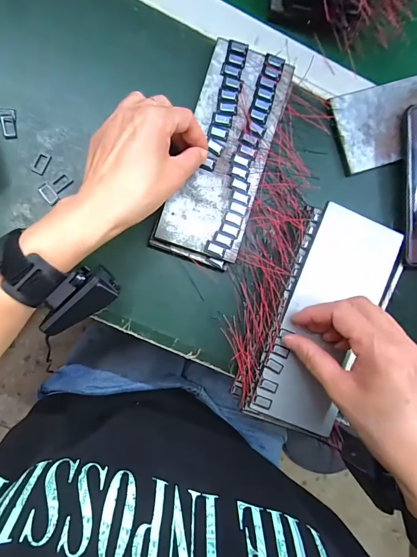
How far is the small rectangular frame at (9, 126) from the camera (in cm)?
32.0
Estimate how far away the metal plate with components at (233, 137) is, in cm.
33.3
